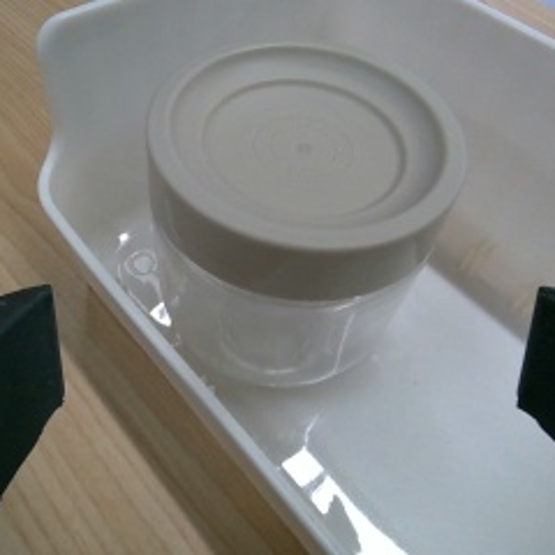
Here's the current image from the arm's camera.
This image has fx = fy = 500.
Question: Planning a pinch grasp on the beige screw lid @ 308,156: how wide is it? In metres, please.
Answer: About 0.072 metres

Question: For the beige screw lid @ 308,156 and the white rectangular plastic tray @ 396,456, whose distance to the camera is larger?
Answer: The white rectangular plastic tray

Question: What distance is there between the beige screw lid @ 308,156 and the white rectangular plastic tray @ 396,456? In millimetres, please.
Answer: About 104 millimetres

